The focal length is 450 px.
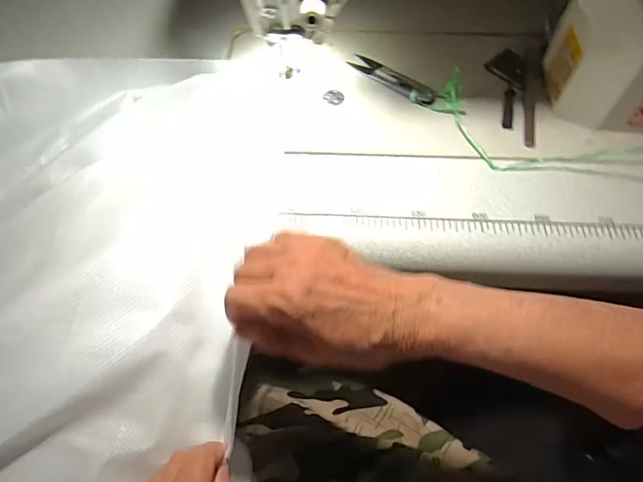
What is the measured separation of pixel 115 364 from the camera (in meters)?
0.296

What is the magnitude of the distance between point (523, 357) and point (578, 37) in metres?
0.289

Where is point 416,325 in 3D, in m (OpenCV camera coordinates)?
(0.056, 0.050, 0.269)

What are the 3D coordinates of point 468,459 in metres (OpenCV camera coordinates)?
(0.135, 0.200, 0.416)

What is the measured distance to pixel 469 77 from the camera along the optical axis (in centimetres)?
45.0

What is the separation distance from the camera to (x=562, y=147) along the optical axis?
409 millimetres

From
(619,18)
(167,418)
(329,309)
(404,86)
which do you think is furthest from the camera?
(404,86)

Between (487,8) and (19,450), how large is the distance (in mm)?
547

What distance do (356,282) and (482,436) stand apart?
0.356m

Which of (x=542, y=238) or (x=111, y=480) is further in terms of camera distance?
(x=542, y=238)

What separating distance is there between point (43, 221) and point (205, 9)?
0.315 m

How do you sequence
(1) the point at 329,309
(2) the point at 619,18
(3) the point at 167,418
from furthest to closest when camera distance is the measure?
(2) the point at 619,18
(3) the point at 167,418
(1) the point at 329,309

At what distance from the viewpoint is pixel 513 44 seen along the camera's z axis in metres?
0.459

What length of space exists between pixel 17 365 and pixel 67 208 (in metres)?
0.116

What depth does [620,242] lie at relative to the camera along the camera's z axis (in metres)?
0.355

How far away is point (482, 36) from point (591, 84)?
0.130 m

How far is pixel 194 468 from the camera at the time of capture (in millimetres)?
269

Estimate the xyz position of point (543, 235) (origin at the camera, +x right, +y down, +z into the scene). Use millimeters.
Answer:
(175, -4, 359)

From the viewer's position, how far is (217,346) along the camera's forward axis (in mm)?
335

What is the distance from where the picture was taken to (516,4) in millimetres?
465

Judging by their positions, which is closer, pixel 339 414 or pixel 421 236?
pixel 421 236

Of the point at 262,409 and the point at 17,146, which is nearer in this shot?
the point at 17,146

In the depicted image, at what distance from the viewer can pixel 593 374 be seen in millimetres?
245
